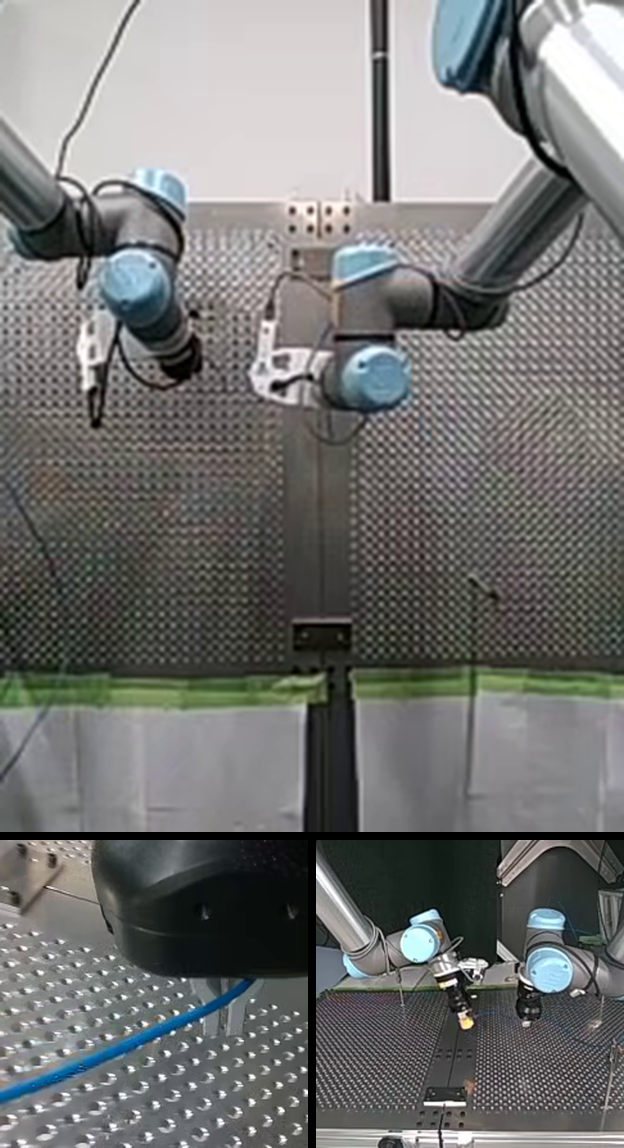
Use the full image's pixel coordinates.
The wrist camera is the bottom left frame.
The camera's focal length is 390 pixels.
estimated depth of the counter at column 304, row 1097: 0.254 m
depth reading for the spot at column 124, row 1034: 0.262 m
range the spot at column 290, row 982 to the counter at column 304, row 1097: 0.124 m
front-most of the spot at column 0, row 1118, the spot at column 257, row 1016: the spot at column 0, row 1118
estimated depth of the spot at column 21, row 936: 0.311 m
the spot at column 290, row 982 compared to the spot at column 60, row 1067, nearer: the spot at column 60, row 1067
